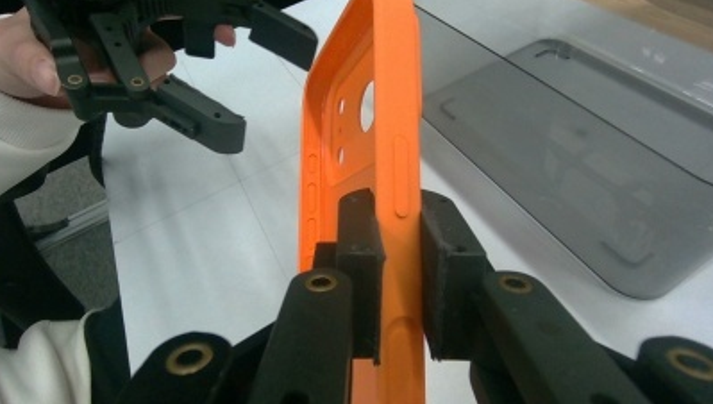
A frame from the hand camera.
From the camera's point of view, which is nearer: pixel [270, 65] or pixel [579, 109]?
=> Of pixel [579, 109] and pixel [270, 65], the one nearer the lens is pixel [579, 109].
What distance separates pixel [154, 120] from pixel [227, 104]? Roughly is fine.
=> The distance from pixel [154, 120] to pixel [227, 104] is 76 mm.
In this picture, how far from the camera is pixel [234, 15]? Roughly is fine.
=> The depth of pixel [234, 15] is 222 mm.
Is the separation between pixel [108, 361] and the camera under 530 mm? (Y/N)
=> Y
In the actual world, pixel [579, 109] is how far from pixel [108, 361]? Roughly is fine.
=> Measured in 3D, the distance from pixel [579, 109] to pixel [108, 361] is 422 mm.
